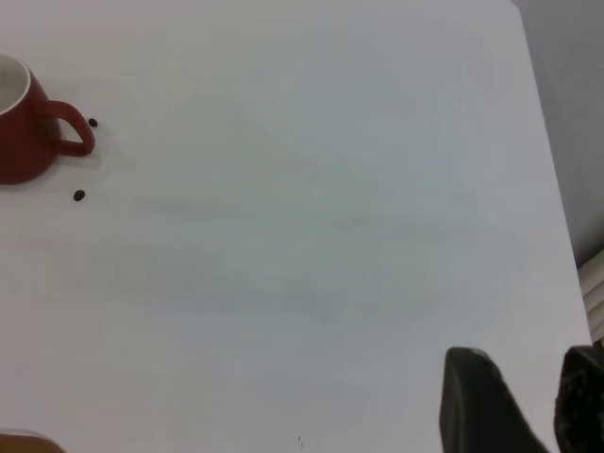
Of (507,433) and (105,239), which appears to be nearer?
(507,433)

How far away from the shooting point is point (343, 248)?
1.740 ft

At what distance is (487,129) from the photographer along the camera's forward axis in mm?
620

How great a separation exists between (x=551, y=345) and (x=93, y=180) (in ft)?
1.436

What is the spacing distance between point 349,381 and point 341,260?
0.361 ft

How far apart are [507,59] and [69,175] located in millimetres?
499

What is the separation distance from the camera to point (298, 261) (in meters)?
0.519

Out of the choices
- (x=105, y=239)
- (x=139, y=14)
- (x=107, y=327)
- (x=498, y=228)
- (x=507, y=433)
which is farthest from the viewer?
(x=139, y=14)

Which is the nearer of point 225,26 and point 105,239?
point 105,239

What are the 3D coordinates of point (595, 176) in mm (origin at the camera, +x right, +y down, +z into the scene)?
(461, -84, 895)

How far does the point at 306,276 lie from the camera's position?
0.512 metres

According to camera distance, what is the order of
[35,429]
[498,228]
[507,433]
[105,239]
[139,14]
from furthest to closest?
1. [139,14]
2. [498,228]
3. [105,239]
4. [35,429]
5. [507,433]

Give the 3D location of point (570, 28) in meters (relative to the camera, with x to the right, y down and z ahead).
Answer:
(0.334, -0.248, 0.706)

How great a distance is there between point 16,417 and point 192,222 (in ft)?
0.687

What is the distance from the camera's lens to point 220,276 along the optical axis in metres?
0.504

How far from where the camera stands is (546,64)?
751 mm

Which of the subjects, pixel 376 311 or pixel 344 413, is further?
pixel 376 311

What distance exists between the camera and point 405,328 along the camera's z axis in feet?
1.633

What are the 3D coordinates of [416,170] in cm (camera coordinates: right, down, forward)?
(12.2, -6.2, 58.3)

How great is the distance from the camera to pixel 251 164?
56.6cm

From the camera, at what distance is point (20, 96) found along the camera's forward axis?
483 millimetres

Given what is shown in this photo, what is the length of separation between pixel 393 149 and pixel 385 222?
8.9 centimetres

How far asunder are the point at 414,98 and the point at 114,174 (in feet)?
1.071
